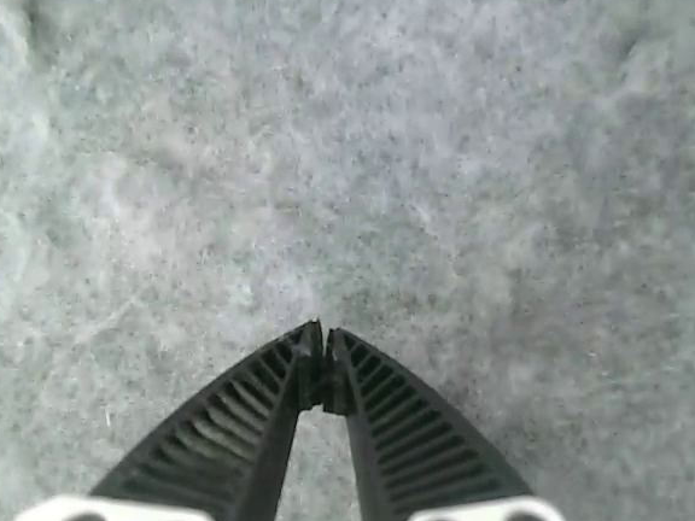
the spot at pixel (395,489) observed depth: 3in
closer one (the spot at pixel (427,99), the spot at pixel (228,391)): the spot at pixel (228,391)
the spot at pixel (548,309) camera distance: 5in
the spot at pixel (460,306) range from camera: 5in
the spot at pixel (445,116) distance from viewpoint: 6in
